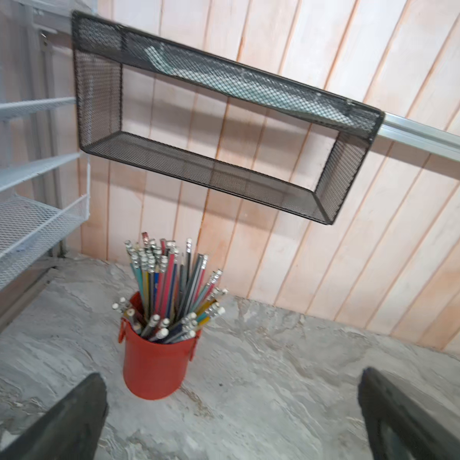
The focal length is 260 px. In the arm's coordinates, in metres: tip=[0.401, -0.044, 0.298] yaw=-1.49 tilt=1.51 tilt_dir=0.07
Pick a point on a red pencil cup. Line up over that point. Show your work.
Red pencil cup: pixel (156, 365)
Going straight down, the gripper lands: below the image
Gap right in the image: about -0.040 m
Gap up in the image: about 0.144 m
Image right, in the arm's axes = (cos(yaw), sin(yaw)) = (cos(-1.49), sin(-1.49)) = (0.081, -0.997)
Image up, in the arm's axes = (-sin(yaw), cos(yaw)) = (0.997, 0.081)
Move = gap right * image right + gap up * image up = -0.040 * (0.081, -0.997) + 0.144 * (0.997, 0.081) = (0.140, 0.052) m
Target = tip + move = (0.401, -0.044) + (0.140, 0.052) = (0.541, 0.008) m
Distance to move = sqrt(0.140^2 + 0.052^2) = 0.149 m
Lined up already (within 0.02 m)? 0.149 >= 0.02, so no
